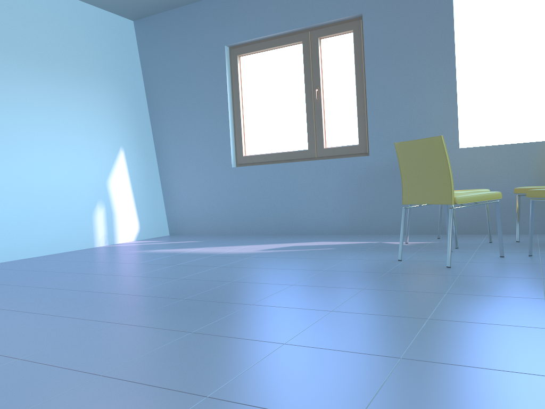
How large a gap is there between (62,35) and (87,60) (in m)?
0.32

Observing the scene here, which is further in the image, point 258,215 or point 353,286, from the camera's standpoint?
point 258,215

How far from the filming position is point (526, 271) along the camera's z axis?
2.30m

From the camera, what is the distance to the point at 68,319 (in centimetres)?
187

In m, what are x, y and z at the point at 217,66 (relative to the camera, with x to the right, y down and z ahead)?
(-0.58, -1.45, 4.96)

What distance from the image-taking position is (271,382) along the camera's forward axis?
1.16 m

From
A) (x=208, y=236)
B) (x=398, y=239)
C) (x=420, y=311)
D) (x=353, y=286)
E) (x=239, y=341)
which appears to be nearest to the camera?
(x=239, y=341)

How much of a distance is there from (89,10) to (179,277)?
360 centimetres

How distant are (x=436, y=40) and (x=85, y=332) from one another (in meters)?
3.52

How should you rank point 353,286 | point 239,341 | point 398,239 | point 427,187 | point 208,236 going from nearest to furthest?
point 239,341 < point 353,286 < point 427,187 < point 398,239 < point 208,236

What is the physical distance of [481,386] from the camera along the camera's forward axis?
1.07 meters

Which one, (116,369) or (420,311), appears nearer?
(116,369)

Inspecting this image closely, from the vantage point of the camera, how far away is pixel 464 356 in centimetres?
125

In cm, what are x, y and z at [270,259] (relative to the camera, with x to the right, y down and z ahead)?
(-2, 37, 316)

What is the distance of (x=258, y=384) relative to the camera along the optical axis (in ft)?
3.77

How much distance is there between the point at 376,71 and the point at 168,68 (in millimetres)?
2386

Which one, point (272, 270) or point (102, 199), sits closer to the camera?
point (272, 270)

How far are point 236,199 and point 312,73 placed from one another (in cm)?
149

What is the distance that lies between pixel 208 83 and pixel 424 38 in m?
2.24

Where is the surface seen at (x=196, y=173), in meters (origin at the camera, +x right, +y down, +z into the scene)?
(-0.84, -0.34, 5.18)

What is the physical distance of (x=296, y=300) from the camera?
1.97 metres

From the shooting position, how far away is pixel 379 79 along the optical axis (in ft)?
13.6

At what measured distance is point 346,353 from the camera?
1319 millimetres
